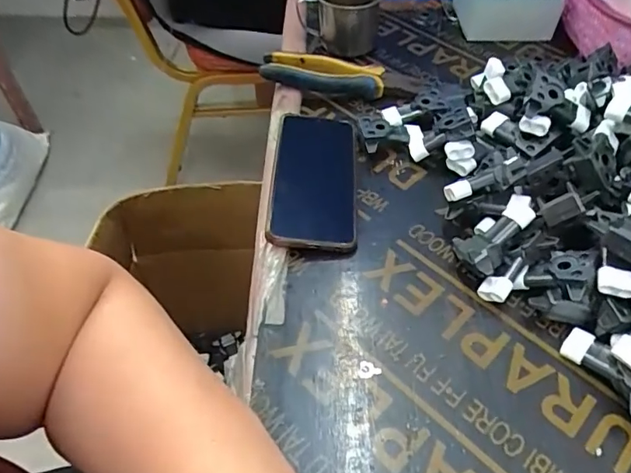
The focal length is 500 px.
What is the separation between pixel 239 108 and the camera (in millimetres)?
1265

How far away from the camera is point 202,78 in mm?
1135

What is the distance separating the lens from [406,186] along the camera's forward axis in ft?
1.561

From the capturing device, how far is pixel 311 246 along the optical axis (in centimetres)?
41.4

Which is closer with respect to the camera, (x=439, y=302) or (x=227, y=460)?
(x=227, y=460)

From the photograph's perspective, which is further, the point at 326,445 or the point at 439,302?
the point at 439,302

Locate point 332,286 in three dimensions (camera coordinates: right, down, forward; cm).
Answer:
(1.4, 4.0, 39.9)

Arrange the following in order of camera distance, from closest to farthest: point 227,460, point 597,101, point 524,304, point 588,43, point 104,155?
point 227,460
point 524,304
point 597,101
point 588,43
point 104,155

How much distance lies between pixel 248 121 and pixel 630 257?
1.158 metres

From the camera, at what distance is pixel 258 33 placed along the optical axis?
3.373 ft

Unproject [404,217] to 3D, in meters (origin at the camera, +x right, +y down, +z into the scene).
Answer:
(0.081, -0.017, 0.444)

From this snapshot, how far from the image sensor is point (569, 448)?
0.314 meters

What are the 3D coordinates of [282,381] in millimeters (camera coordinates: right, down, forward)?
(-22, 102, 353)

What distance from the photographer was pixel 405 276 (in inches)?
15.97

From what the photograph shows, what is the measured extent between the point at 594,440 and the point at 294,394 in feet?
0.665

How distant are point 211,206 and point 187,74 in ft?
1.662

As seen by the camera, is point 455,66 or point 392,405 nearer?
point 392,405

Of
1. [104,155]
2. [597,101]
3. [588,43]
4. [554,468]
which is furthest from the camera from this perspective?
[104,155]

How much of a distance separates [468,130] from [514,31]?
259 millimetres

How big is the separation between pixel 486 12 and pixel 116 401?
57.7cm

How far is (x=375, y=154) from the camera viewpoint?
485mm

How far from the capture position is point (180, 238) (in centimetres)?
81.3

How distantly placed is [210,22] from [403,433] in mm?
958
